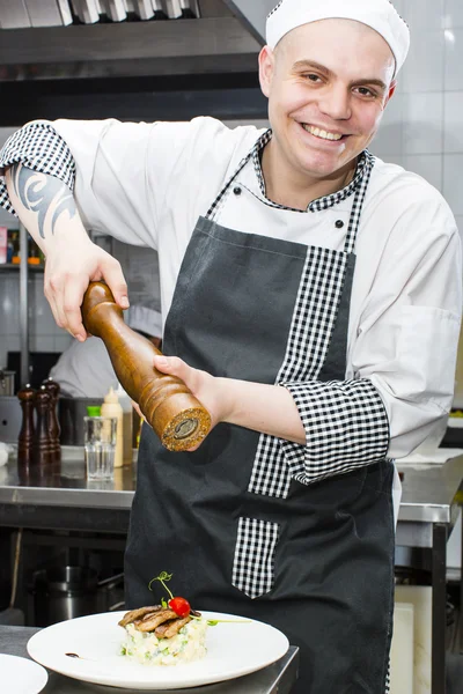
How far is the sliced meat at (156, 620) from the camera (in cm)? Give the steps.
Endpoints: (138, 630), (173, 611)
Real span: about 4.3 cm
Span in the image = sqrt((173 - 138)^2 + (630 - 611)^2) = 40 px
Focal length: about 920 px
Depth = focal length * real span / span in the image = 920 * 4.3 / 40 = 98.9 cm
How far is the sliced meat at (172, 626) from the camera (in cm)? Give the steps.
Endpoints: (155, 636), (191, 619)
Real span: about 4.2 cm
Span in the image = sqrt((191 - 155)^2 + (636 - 619)^2) = 40 px
Depth = focal length * real span / span in the image = 920 * 4.2 / 40 = 96.6 cm
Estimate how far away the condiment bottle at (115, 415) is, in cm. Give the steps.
Endpoints: (113, 389), (114, 468)
Real span: about 23.0 cm
Span in the image = sqrt((114 - 113)^2 + (468 - 389)^2) = 79 px
Depth = focal length * real span / span in the image = 920 * 23.0 / 79 = 267.8 cm
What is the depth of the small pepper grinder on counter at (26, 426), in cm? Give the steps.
Endpoints: (26, 386), (26, 467)
Real span: about 25.0 cm
Span in the image = 467 - 386 = 81 px
Depth = focal length * real span / span in the image = 920 * 25.0 / 81 = 284.0 cm
